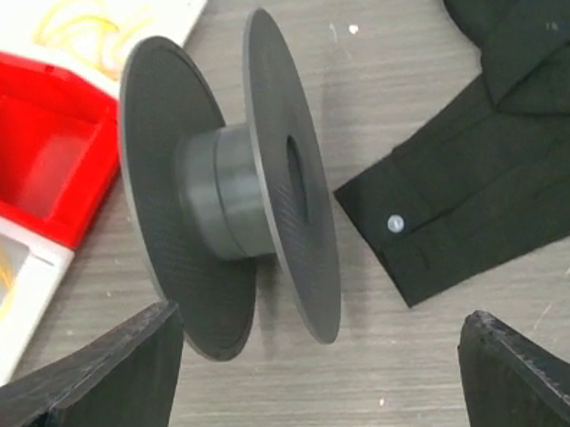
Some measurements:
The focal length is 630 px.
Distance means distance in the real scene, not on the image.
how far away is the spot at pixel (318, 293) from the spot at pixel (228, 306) Roughly 6.2 centimeters.
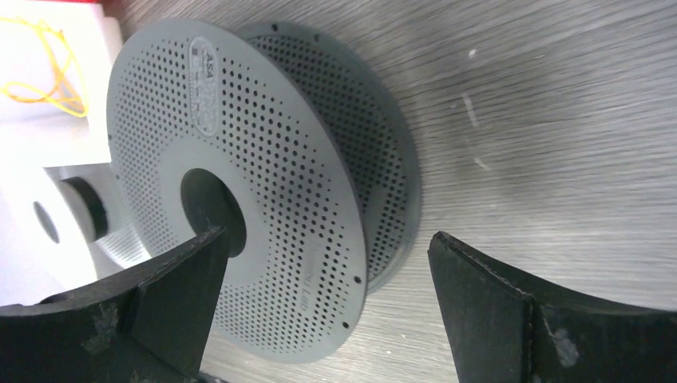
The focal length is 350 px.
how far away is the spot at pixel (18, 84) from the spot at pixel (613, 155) Roughly 49.2 centimeters.
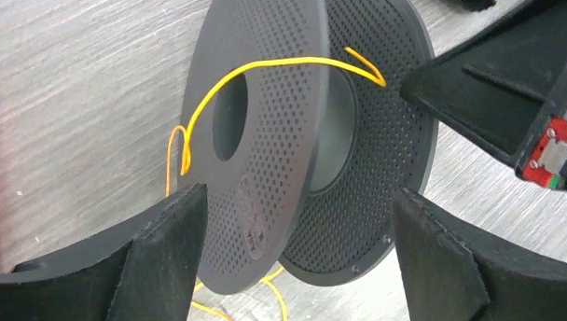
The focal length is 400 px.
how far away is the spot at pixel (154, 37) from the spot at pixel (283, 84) Roughly 21.3 centimeters.
